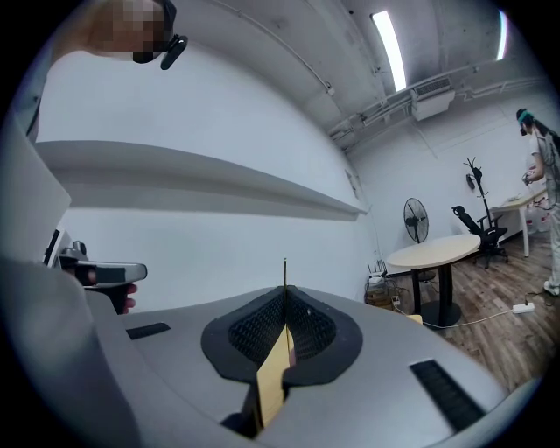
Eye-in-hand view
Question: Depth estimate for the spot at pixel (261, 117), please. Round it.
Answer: 0.73 m

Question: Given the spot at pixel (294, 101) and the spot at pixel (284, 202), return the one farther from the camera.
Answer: the spot at pixel (294, 101)

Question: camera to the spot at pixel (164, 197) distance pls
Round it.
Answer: 0.39 m

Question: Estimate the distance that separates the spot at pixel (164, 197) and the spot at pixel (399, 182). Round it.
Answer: 3.36 m

